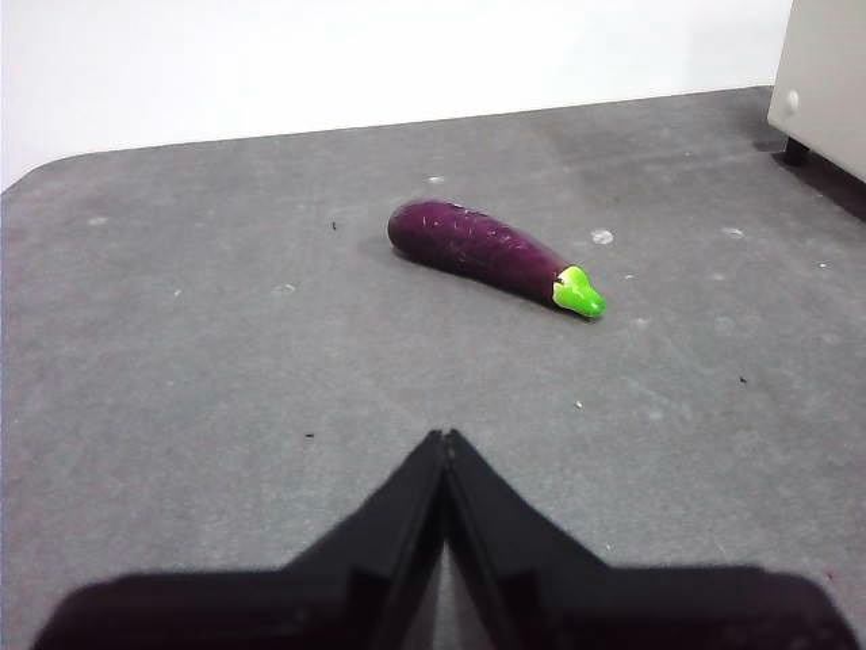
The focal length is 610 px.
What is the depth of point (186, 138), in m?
0.698
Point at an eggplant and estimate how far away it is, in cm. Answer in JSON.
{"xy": [452, 237], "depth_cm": 40.1}
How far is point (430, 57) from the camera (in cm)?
68.2
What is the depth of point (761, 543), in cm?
23.4
